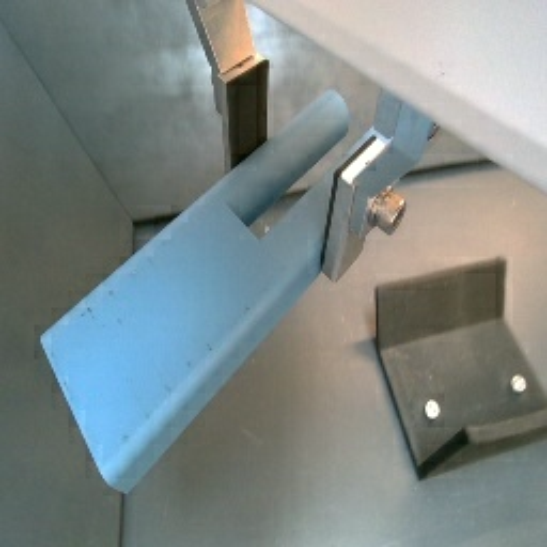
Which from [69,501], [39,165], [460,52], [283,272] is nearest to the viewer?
[460,52]

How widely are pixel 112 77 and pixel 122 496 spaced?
0.276 m

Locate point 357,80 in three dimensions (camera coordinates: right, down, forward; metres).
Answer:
(0.096, -0.156, 0.354)

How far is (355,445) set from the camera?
25.0 cm

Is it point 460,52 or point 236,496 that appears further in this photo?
point 236,496

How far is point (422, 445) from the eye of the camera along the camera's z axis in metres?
0.244

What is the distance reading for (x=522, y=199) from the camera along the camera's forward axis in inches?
14.53

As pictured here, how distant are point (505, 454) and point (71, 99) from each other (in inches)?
17.05

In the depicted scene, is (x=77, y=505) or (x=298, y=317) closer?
(x=77, y=505)

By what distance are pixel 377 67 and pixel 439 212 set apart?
1.100 feet

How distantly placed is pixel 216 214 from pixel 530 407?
0.270 metres

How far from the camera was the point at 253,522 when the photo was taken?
22.6 centimetres

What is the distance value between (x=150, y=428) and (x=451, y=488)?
0.226 metres

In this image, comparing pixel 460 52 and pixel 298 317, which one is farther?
pixel 298 317

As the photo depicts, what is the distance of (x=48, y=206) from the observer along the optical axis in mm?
264

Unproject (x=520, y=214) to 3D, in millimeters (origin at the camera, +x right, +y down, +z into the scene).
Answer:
(274, -50, 358)

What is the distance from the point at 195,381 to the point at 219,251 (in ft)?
0.135

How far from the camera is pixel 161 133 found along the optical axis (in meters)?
0.329

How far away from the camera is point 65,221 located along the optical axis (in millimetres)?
272

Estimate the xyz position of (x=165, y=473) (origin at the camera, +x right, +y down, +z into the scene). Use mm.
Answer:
(-73, 107, 239)

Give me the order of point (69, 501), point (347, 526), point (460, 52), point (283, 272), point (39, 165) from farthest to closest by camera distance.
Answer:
point (39, 165) → point (347, 526) → point (69, 501) → point (283, 272) → point (460, 52)

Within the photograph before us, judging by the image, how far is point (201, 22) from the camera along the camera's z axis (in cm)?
13.7

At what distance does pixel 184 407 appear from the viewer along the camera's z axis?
116mm
